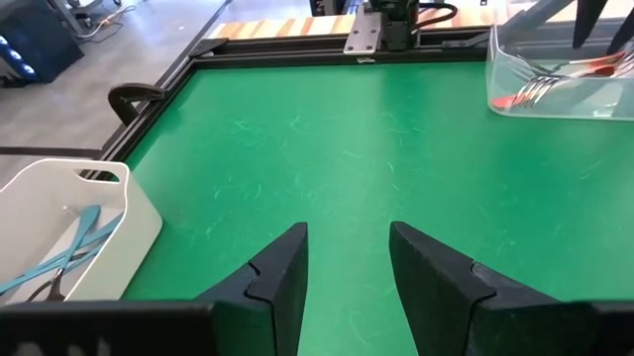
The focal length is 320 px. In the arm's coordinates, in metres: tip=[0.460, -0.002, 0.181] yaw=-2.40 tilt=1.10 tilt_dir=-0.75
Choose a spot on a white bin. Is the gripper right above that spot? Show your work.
White bin: at (47, 193)
Going straight down, the gripper lands: below the picture
Offset right in the picture: about -0.342 m
Offset up in the picture: about 0.170 m
Picture right, in the arm's axes = (cos(yaw), sin(yaw)) = (cos(-2.40), sin(-2.40)) = (-0.737, -0.675)
Picture up, in the arm's axes = (-sin(yaw), cos(yaw)) = (0.675, -0.737)
Move = offset right * picture right + offset up * picture up = -0.342 * (-0.737, -0.675) + 0.170 * (0.675, -0.737) = (0.367, 0.106) m
New position = tip + move = (0.460, -0.002) + (0.367, 0.106) = (0.827, 0.104) m
Distance to move = sqrt(0.367^2 + 0.106^2) = 0.382 m
Lined up (within 0.02 m)? 0.382 >= 0.02, so no
